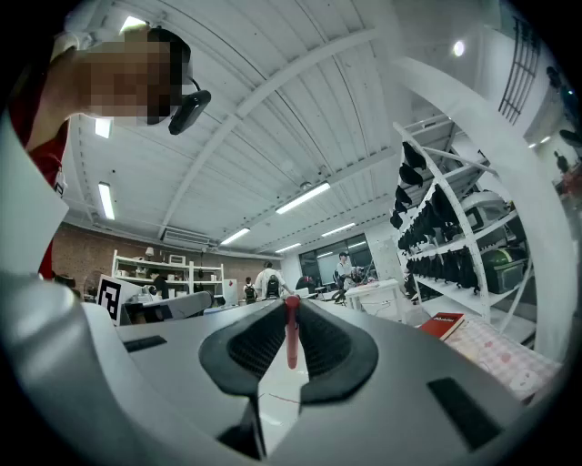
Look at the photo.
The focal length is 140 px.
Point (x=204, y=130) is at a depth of 4.4 feet.
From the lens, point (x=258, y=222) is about 11.9 feet away.
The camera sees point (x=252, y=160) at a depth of 6.6 feet.
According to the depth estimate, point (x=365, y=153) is 7.1 feet from the camera.
